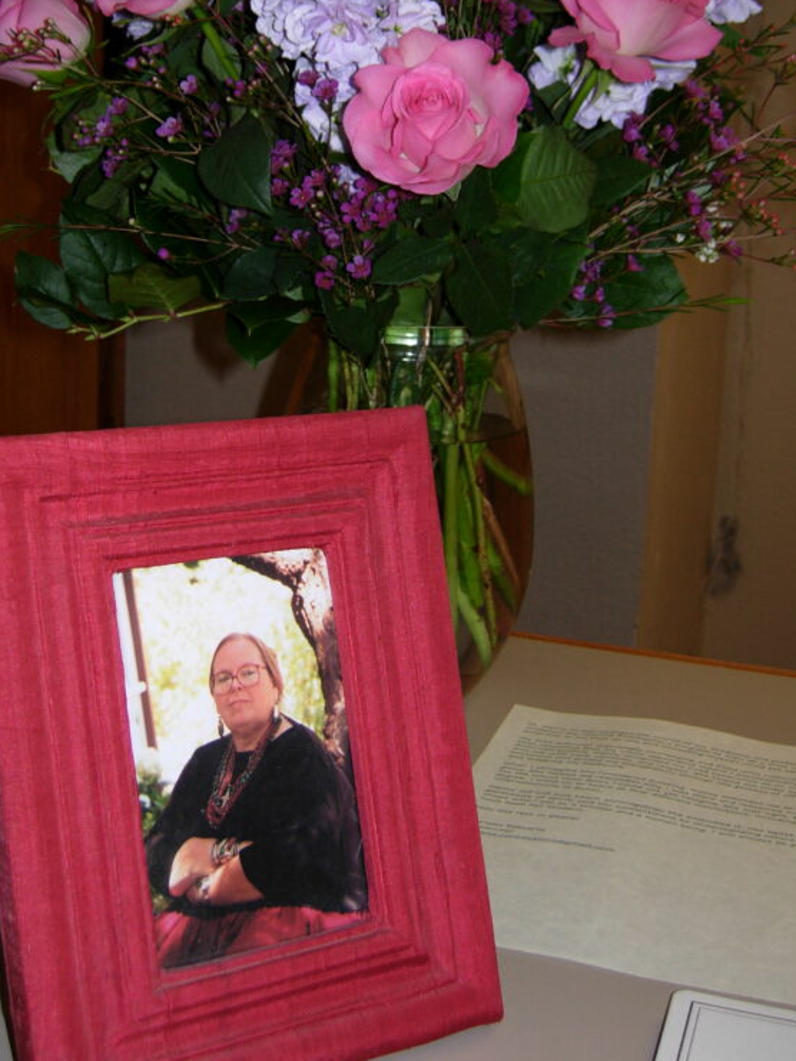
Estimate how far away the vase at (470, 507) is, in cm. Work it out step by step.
Edge pixels: (330, 343), (490, 661)
Real size: about 18.2 cm
Size in pixels = sqrt((490 - 330)^2 + (661 - 343)^2) = 356 px
Focal length: about 1570 px
Depth = focal length * real size / size in pixels = 1570 * 18.2 / 356 = 80.3 cm
